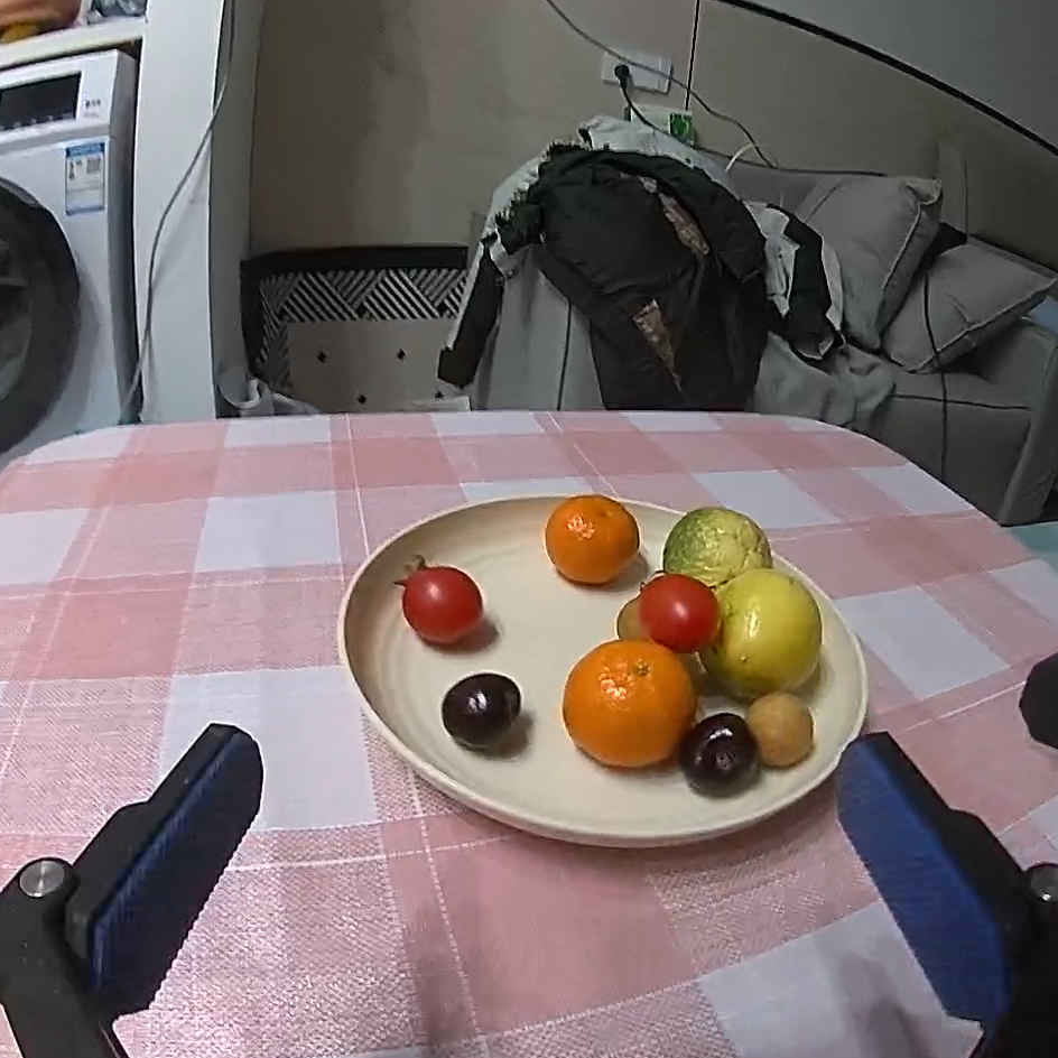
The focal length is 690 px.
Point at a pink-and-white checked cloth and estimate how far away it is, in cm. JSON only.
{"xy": [418, 1020], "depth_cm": 13.8}
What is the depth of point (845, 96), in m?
1.548
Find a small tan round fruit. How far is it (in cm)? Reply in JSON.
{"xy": [779, 721], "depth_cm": 21.2}
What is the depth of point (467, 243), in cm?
152.7
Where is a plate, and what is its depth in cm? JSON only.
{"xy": [543, 620], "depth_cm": 28.6}
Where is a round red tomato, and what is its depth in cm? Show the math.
Position in the image: (679, 610)
Edges: (638, 599), (719, 626)
Apparent span = sqrt((719 - 638)**2 + (626 - 599)**2) = 85 px
Physical span ~ 2.9 cm
Depth = focal length * physical span / apparent span = 690 * 2.9 / 85 = 23.5 cm
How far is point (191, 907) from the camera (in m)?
0.080
